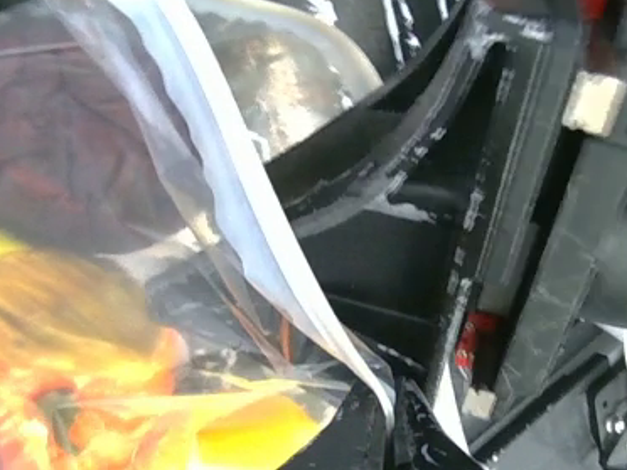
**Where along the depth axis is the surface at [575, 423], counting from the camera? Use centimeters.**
From the lens, the surface at [575, 423] is about 44.2 cm away.

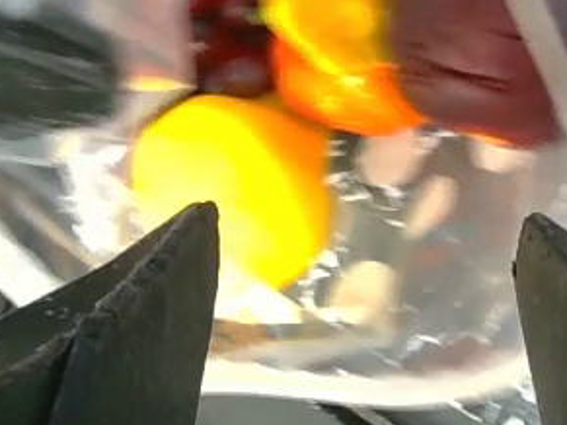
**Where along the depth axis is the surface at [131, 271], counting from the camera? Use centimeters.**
From the lens, the surface at [131, 271] is about 11.7 cm away.

